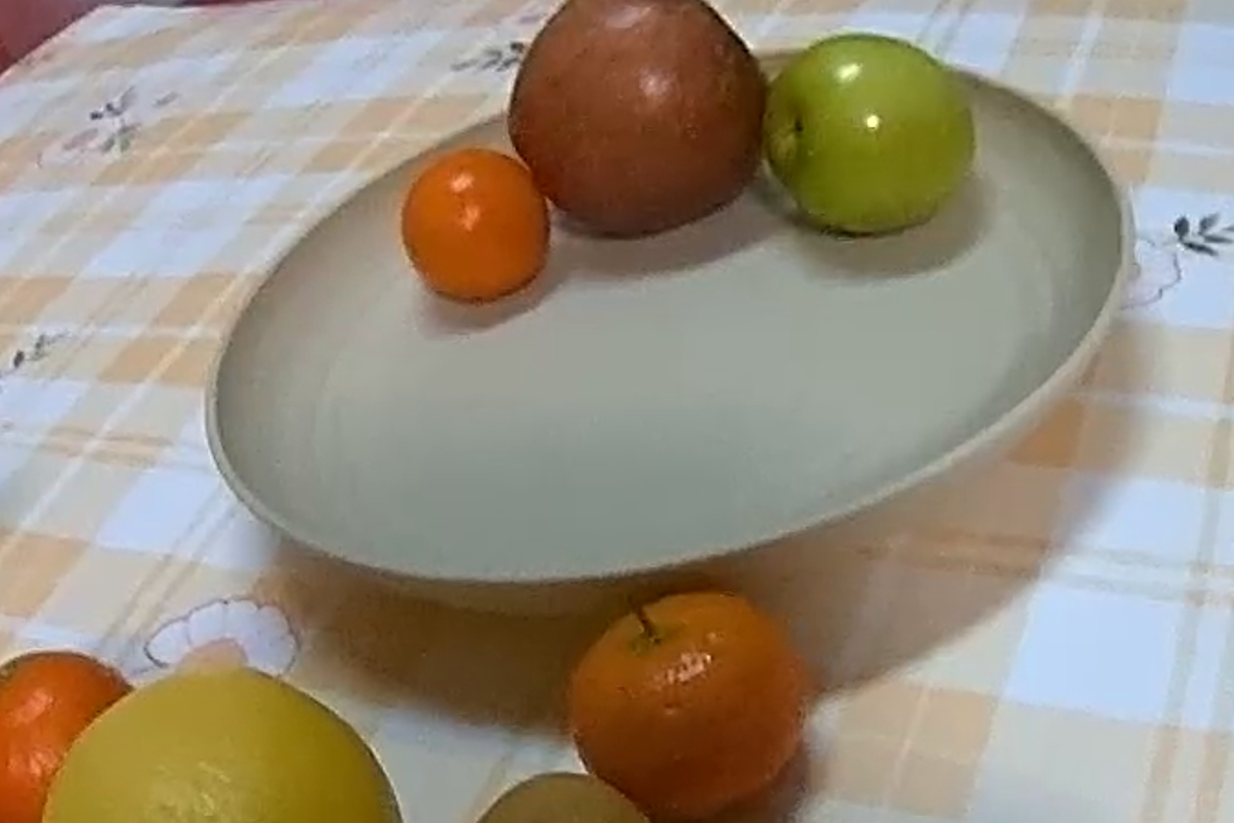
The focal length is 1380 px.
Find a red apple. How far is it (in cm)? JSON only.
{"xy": [636, 105], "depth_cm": 29.3}
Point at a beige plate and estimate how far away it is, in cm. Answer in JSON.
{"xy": [678, 418], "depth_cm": 27.7}
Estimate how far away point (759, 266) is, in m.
0.307
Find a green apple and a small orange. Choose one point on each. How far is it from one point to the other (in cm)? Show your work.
Green apple: pixel (866, 133), depth ≈ 28.1 cm
Small orange: pixel (476, 225), depth ≈ 30.5 cm
Gap in the image plane ≈ 8.8 cm
Depth gap = 30.5 - 28.1 = 2.4 cm
Total distance = √(gap in the image plane² + depth gap²) = √(8.8² + 2.4²) = 9.1 cm
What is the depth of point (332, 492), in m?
0.278
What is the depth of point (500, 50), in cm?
44.9
